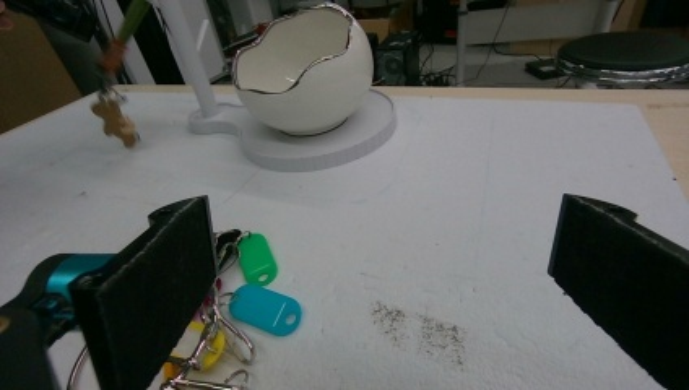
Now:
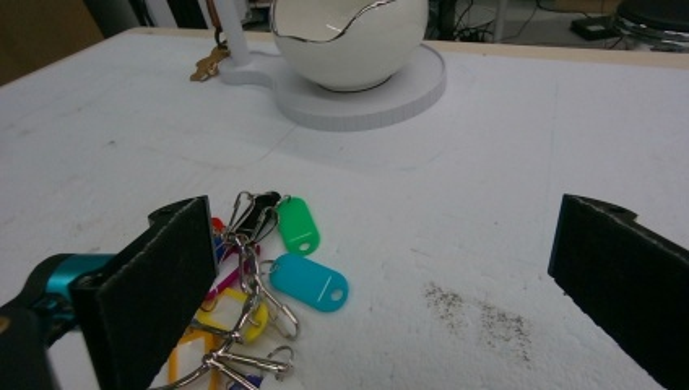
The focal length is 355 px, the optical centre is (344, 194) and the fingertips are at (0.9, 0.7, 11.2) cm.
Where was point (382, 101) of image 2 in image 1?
[338, 142]
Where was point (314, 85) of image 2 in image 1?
[276, 131]
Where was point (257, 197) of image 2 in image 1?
[220, 235]
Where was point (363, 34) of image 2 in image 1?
[315, 84]
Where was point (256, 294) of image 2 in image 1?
[214, 322]
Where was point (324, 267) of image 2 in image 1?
[280, 295]
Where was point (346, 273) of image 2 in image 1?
[301, 299]
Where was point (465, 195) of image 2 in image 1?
[410, 222]
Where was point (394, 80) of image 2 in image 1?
[348, 123]
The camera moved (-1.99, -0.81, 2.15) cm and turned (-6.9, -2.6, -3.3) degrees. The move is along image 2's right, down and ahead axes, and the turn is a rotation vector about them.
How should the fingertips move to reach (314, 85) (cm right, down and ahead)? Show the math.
In image 1: (276, 131)
Lens distortion: small
Corrected for the turn = (276, 131) rotated by (6.9, 2.6, 3.3) degrees = (296, 83)
Disparity in x = 296 − 314 = -18 px
Pixels from centre = 296 − 344 = -48 px
Depth = (focal length × move right − pixels from centre × move ahead) ÷ disparity = (355 × (-1.99) − (-48) × 2.15) ÷ (-18) = (-706.45 − (-103.2)) ÷ (-18) = -603.25 ÷ (-18) = 33.5 cm
Right of the camera = (x − centre x) × depth ÷ focal length = (314 − 344) × 33.5 ÷ 355 = -2.8 cm
Down from the camera = (y − centre y) × depth ÷ focal length = (85 − 194) × 33.5 ÷ 355 = -10.3 cm
From the fingertips = (right, down, depth) − fingertips = (-2.8, -10.3, 33.5) − (0.9, 0.7, 11.2) = (-3.7, -11.0, 22.3) cm
If I closed now, would that point be between the fingertips? no
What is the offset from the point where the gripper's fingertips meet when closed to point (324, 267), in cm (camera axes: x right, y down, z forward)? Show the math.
In image 1: (280, 295)
Lens distortion: small
Corrected for the turn = (280, 295) rotated by (6.9, 2.6, 3.3) degrees = (294, 246)
Disparity in x = 294 − 324 = -30 px
Pixels from centre = 294 − 344 = -50 px
Depth = (focal length × move right − pixels from centre × move ahead) ÷ disparity = (355 × (-1.99) − (-50) × 2.15) ÷ (-30) = (-706.45 − (-107.5)) ÷ (-30) = -598.95 ÷ (-30) = 20.0 cm
Right of the camera = (x − centre x) × depth ÷ focal length = (324 − 344) × 20.0 ÷ 355 = -1.1 cm
Down from the camera = (y − centre y) × depth ÷ focal length = (267 − 194) × 20.0 ÷ 355 = 4.1 cm
From the fingertips = (right, down, depth) − fingertips = (-1.1, 4.1, 20.0) − (0.9, 0.7, 11.2) = (-2.0, 3.4, 8.8) cm
If I closed now, would that point be between the fingertips? no
